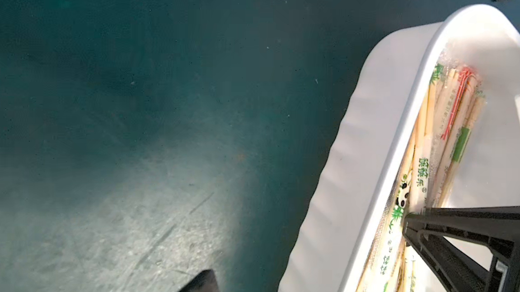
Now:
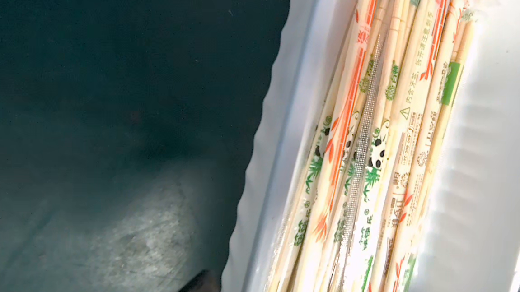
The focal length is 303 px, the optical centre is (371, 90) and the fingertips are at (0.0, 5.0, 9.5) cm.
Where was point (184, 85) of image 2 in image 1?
[279, 133]
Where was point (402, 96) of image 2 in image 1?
[426, 152]
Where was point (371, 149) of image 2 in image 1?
[398, 191]
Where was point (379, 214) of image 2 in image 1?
[397, 245]
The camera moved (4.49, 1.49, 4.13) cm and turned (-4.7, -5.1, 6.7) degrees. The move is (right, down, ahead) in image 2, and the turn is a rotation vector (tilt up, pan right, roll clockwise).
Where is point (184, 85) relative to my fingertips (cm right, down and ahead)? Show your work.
In image 1: (279, 133)
Lens distortion: small
Without the rotation = (279, 133) rotated by (4.7, 5.1, -6.7) degrees = (312, 116)
Parallax in x = 312 - 184 = 128 px
Pixels from centre = 312 - 371 = -59 px
Depth = (focal length · move right - pixels from centre · move ahead) / parallax = (303 · 4.49 - (-59) · 4.13) / 128 = (1360.47 - (-243.67)) / 128 = 1604.14 / 128 = 12.5 cm
Right of the camera = (x - centre x) · depth / focal length = (184 - 371) · 12.5 / 303 = -7.7 cm
Down from the camera = (y - centre y) · depth / focal length = (85 - 90) · 12.5 / 303 = -0.2 cm
Offset = (right, down, depth) - fingertips = (-7.7, -0.2, 12.5) - (0.0, 5.0, 9.5) = (-7.7, -5.2, 3.0) cm
Between the fingers? no
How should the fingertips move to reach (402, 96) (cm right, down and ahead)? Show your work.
In image 1: (426, 152)
Lens distortion: small
Without the rotation = (426, 152) rotated by (4.7, 5.1, -6.7) degrees = (459, 119)
Parallax in x = 459 - 402 = 57 px
Pixels from centre = 459 - 371 = 88 px
Depth = (focal length · move right - pixels from centre · move ahead) / parallax = (303 · 4.49 - 88 · 4.13) / 57 = (1360.47 - 363.44) / 57 = 997.03 / 57 = 17.5 cm
Right of the camera = (x - centre x) · depth / focal length = (402 - 371) · 17.5 / 303 = 1.8 cm
Down from the camera = (y - centre y) · depth / focal length = (96 - 90) · 17.5 / 303 = 0.3 cm
Offset = (right, down, depth) - fingertips = (1.8, 0.3, 17.5) - (0.0, 5.0, 9.5) = (1.8, -4.7, 8.0) cm
Between the fingers? no
